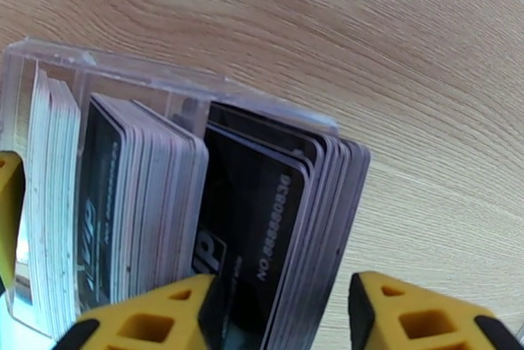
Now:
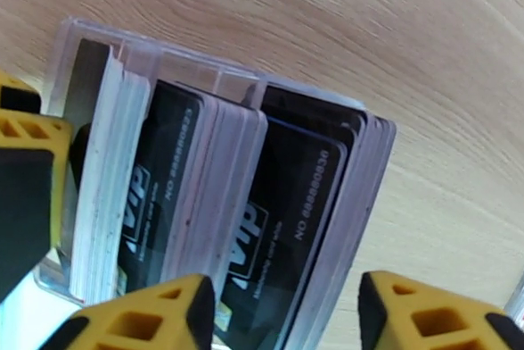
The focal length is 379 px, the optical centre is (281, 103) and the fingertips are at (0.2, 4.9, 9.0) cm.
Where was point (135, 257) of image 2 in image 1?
[93, 296]
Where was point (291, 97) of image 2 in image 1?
[238, 118]
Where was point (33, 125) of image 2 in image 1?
out of view
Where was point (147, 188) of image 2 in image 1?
[94, 226]
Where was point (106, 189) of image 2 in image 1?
[51, 229]
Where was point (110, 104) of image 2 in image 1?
[41, 137]
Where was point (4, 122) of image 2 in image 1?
out of view
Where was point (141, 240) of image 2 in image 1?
[95, 280]
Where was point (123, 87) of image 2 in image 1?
[52, 117]
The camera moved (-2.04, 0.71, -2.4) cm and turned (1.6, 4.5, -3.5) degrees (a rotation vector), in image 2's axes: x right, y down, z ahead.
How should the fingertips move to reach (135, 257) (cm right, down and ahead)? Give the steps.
Match in image 1: (93, 296)
Lens distortion: too large to triangulate
Estimated depth ≈ 10.9 cm
Right of the camera ≈ -4.8 cm
Down from the camera ≈ 5.0 cm
From the fingertips = (right, down, depth) - fingertips = (-4.8, 5.0, 10.9) - (0.2, 4.9, 9.0) = (-5.0, 0.1, 1.9) cm
Would closing now pinch that exact spot? no
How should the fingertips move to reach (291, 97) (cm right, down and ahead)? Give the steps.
Match in image 1: (238, 118)
Lens distortion: small
Corrected for the turn = (238, 118) rotated by (-1.6, -4.5, 3.5) degrees = (206, 125)
Shift in x = 206 - 291 = -85 px
Pixels from centre = 206 - 281 = -75 px
Depth = (focal length * move right - pixels from centre * move ahead) / shift = (379 * (-2.04) - (-75) * (-2.4)) / (-85) = (-773.16 - 180) / (-85) = -953.16 / (-85) = 11.2 cm
Right of the camera = (x - centre x) * depth / focal length = (291 - 281) * 11.2 / 379 = 0.3 cm
Down from the camera = (y - centre y) * depth / focal length = (97 - 103) * 11.2 / 379 = -0.2 cm
From the fingertips = (right, down, depth) - fingertips = (0.3, -0.2, 11.2) - (0.2, 4.9, 9.0) = (0.1, -5.1, 2.2) cm
Would closing now pinch that exact spot? no
